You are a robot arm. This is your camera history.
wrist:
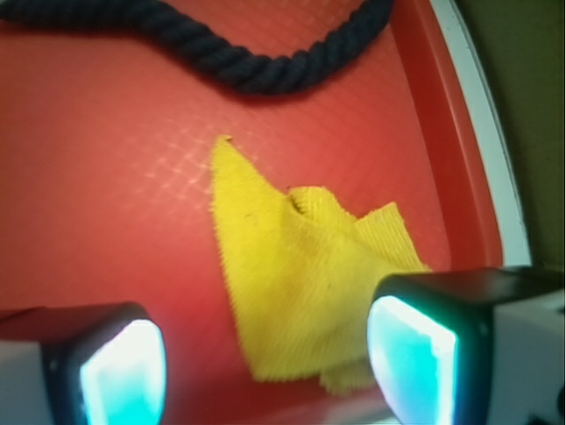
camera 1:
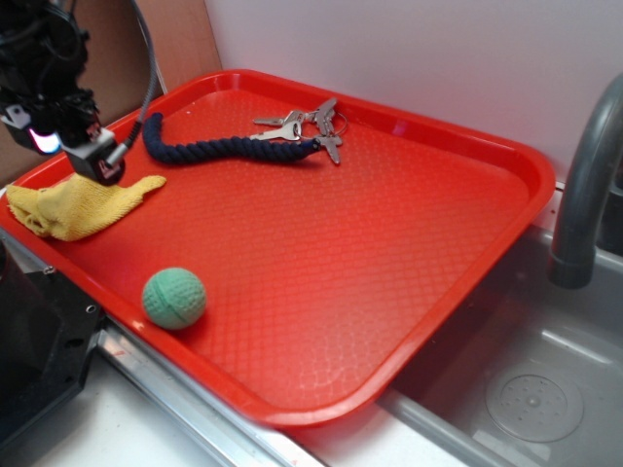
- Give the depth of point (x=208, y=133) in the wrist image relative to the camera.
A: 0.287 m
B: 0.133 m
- B
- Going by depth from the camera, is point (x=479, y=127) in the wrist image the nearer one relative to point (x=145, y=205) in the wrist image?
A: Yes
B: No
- B
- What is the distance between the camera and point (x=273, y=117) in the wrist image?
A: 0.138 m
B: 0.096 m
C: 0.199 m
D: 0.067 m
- A
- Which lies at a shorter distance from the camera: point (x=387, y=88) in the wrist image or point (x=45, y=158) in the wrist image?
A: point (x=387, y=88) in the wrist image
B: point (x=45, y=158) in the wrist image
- B
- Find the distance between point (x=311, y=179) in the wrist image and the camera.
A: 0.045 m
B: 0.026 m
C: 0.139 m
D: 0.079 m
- C
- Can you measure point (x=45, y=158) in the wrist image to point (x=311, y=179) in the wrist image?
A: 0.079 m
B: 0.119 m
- B
